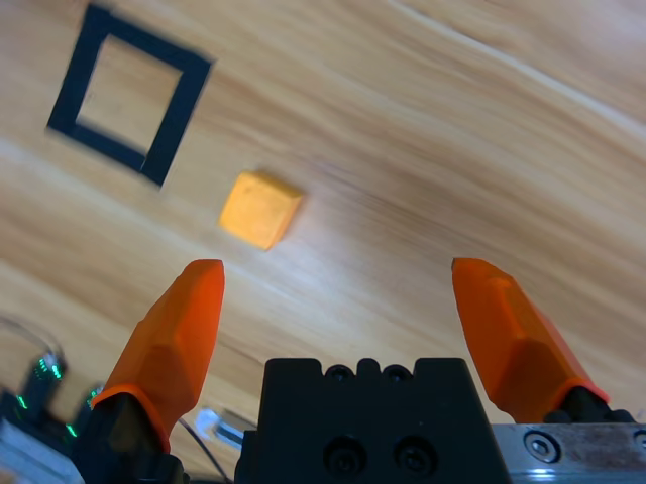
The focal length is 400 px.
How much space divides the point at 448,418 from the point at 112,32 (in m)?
0.337

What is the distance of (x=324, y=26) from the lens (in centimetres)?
26.9

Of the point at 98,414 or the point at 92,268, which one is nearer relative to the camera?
the point at 98,414

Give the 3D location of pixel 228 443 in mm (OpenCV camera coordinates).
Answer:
(-80, 165, 335)

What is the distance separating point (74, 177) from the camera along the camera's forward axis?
0.309m

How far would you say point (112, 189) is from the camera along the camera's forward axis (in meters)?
0.307

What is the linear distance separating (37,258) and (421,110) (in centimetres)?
32.6

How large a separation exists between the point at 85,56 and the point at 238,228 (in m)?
0.177

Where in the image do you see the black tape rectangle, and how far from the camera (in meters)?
(73,69), 0.294 meters

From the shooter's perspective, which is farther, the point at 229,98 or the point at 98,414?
the point at 229,98

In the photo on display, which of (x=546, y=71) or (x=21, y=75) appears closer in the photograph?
(x=546, y=71)

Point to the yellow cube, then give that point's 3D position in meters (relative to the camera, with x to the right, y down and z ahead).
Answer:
(260, 210), at (-0.041, -0.027, 0.265)

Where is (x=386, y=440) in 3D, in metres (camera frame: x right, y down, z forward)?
(0.011, 0.032, 0.066)

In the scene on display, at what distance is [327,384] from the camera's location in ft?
0.249

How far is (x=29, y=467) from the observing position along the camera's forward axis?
354mm

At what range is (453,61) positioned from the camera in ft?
0.865

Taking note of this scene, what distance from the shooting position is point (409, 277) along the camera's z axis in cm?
29.3

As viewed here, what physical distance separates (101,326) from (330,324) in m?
0.193

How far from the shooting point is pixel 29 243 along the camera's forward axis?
1.060 feet
